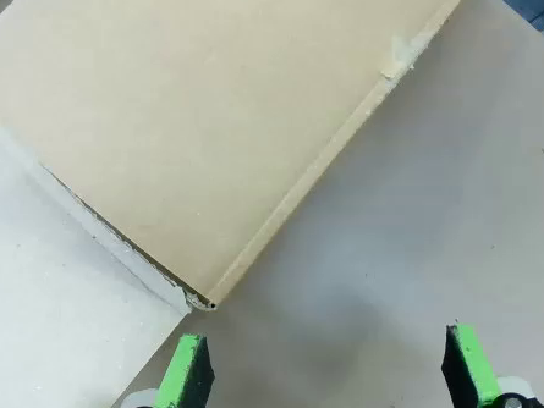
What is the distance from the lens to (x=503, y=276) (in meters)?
0.261

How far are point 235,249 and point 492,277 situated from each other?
0.634 feet

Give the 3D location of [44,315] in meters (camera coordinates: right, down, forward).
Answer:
(-0.083, 0.039, 0.142)

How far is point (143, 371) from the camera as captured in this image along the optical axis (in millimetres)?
240

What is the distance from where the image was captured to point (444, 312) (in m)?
0.255

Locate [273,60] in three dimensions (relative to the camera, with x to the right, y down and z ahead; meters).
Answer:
(0.000, -0.051, 0.151)

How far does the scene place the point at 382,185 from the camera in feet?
0.873

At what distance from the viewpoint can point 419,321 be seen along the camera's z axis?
0.253m

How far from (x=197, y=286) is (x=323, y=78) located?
0.086m

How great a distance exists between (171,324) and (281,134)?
3.02 inches

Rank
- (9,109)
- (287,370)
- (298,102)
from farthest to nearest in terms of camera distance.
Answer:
(287,370), (298,102), (9,109)

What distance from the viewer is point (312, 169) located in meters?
0.157

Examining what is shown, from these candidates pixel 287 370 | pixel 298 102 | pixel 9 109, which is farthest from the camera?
pixel 287 370

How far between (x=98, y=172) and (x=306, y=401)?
7.14 inches

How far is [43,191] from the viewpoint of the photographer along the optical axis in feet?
0.509

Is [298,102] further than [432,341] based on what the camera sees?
No

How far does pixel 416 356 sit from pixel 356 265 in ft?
0.224

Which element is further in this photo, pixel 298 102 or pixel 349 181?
pixel 349 181

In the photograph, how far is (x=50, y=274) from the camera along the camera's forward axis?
0.484 ft

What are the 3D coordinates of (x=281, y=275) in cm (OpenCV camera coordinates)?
(0.5, 4.1, 25.4)

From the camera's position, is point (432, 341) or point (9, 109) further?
point (432, 341)

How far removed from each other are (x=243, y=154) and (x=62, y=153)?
61 mm

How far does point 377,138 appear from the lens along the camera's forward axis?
271 millimetres
